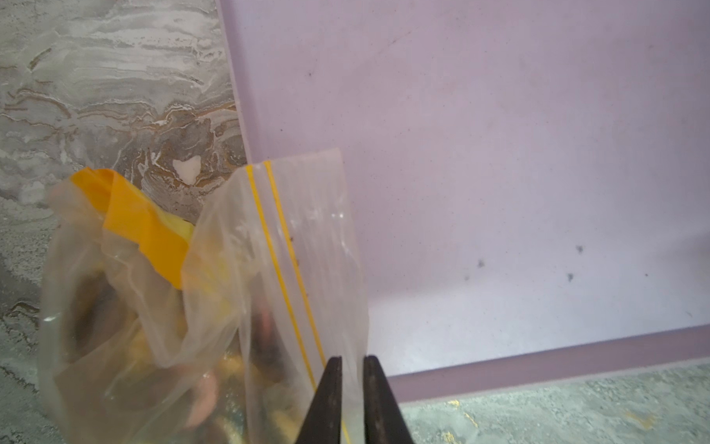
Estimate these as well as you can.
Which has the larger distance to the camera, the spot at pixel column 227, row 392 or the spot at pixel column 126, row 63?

The spot at pixel column 126, row 63 is more distant.

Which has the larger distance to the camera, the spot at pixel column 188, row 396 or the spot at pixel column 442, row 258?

The spot at pixel column 442, row 258 is more distant.

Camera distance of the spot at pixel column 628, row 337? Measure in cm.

13.8 cm.

